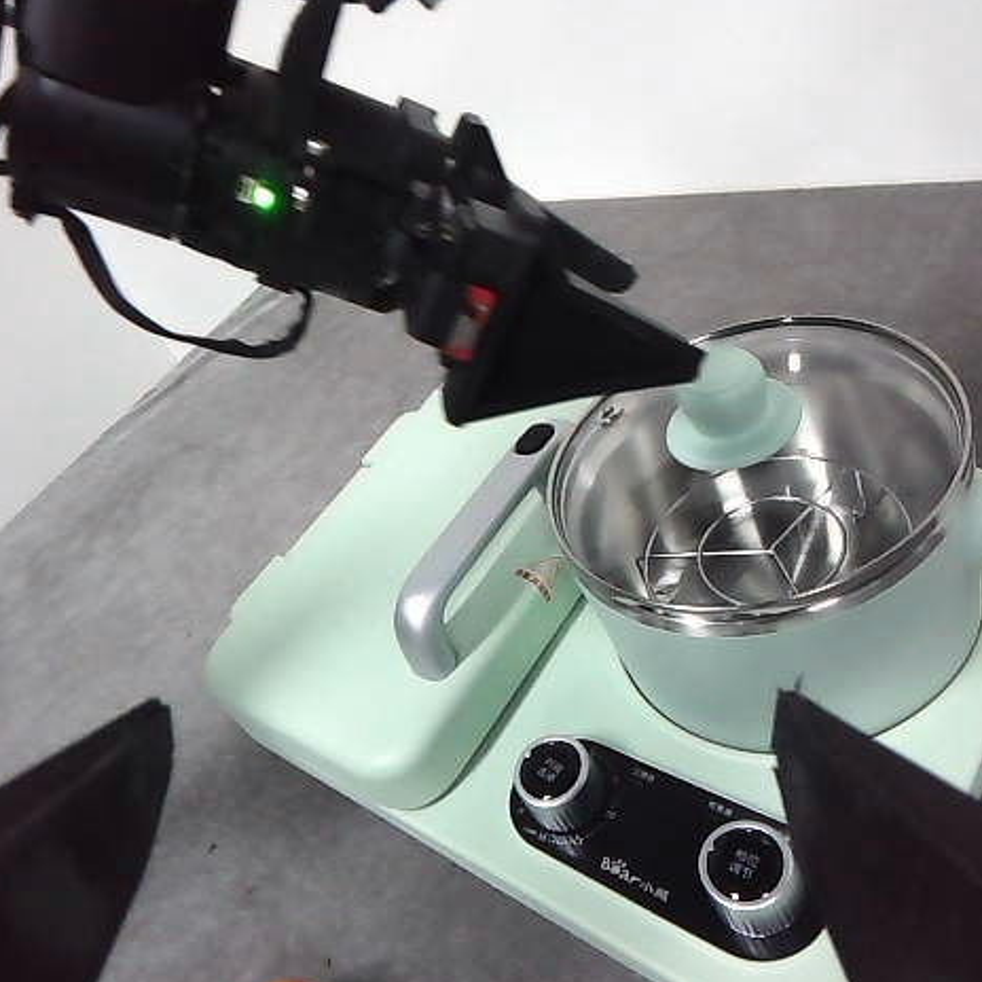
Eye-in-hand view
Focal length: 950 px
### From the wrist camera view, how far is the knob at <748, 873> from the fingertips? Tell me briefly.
About 24.8 centimeters from the knob at <748, 873>.

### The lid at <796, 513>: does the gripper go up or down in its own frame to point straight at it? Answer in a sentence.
Move down.

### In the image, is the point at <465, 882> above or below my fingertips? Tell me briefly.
The point at <465, 882> appears below the fingertips in the image.

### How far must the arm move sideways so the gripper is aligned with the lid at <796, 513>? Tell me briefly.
13.4 centimeters right or so.

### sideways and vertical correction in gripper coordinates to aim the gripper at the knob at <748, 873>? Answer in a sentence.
Go 9.4 centimeters right and 16.8 centimeters down.

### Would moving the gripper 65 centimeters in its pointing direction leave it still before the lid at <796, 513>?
no

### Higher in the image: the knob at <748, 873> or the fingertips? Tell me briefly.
In the image, the fingertips appear higher than the knob at <748, 873>.

